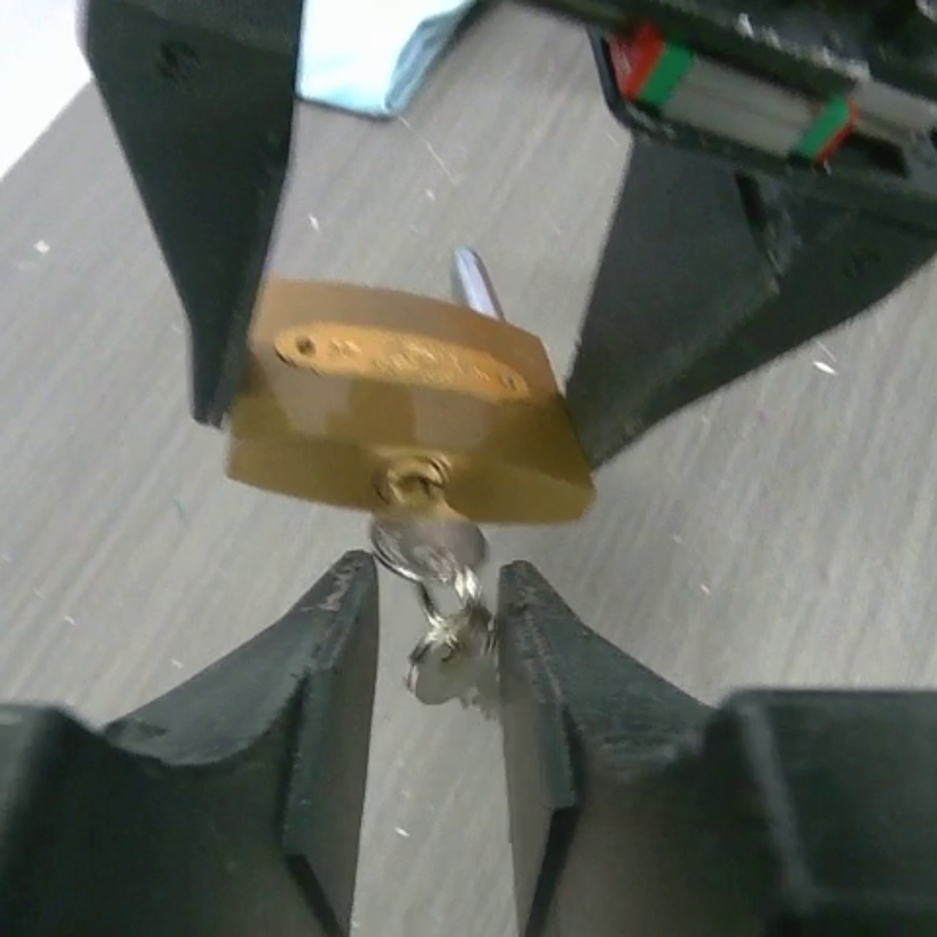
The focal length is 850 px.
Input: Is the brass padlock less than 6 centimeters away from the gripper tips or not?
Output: yes
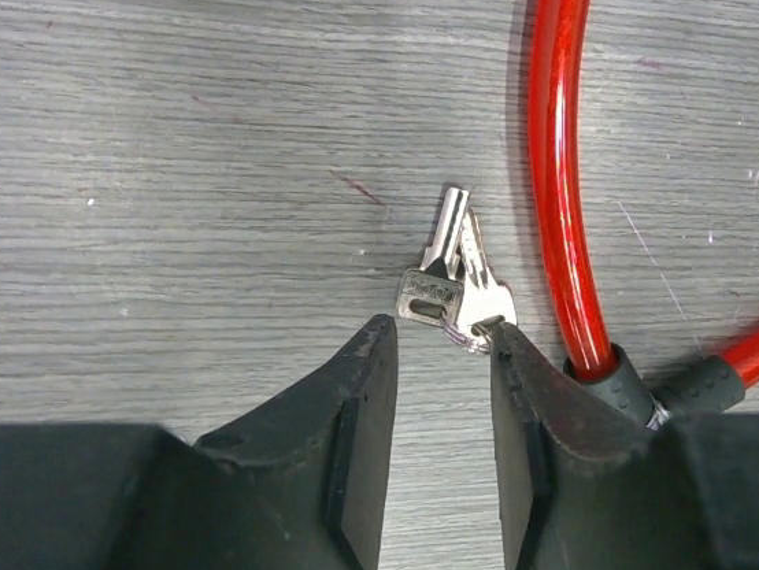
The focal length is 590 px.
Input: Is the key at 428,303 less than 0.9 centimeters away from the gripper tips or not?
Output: no
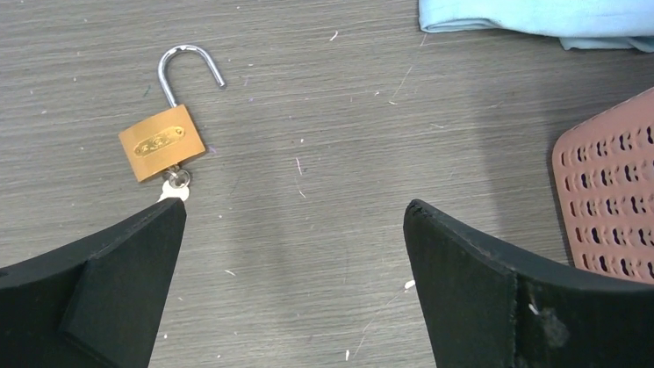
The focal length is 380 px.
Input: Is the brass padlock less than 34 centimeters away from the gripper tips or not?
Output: yes
